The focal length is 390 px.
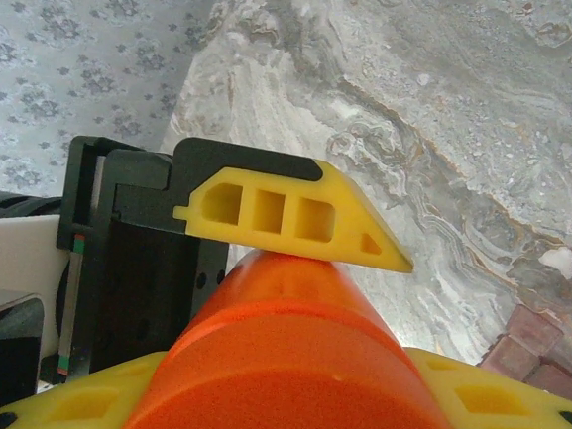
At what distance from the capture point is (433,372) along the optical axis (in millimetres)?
77

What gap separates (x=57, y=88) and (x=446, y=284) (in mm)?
566

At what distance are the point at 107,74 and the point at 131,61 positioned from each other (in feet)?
0.14

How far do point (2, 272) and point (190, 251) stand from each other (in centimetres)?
6.1

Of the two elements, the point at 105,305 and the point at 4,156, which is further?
the point at 4,156

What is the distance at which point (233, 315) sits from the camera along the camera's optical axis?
0.227ft

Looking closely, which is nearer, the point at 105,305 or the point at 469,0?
the point at 105,305

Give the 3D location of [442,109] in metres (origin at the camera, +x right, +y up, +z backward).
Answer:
(0.131, 0.088, -0.326)

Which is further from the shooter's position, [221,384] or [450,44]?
[450,44]

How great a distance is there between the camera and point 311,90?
42.3cm

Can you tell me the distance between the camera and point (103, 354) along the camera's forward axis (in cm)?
11.0

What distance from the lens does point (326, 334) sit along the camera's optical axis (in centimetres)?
6.3

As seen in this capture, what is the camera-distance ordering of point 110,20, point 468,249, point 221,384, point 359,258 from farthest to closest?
1. point 110,20
2. point 468,249
3. point 359,258
4. point 221,384

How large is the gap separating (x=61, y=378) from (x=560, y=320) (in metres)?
0.30

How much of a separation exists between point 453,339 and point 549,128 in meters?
0.17

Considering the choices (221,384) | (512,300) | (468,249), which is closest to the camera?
(221,384)

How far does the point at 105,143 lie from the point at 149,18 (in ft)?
1.82

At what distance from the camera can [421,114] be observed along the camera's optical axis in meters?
0.34

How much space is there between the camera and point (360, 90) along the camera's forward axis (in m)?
0.38

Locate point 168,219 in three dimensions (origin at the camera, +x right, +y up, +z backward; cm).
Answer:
(-3.1, -0.1, -10.2)

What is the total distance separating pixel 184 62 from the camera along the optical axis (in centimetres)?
64.4

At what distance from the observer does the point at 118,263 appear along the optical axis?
111 mm

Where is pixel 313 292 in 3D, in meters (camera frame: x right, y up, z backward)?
(0.005, -0.015, -0.075)
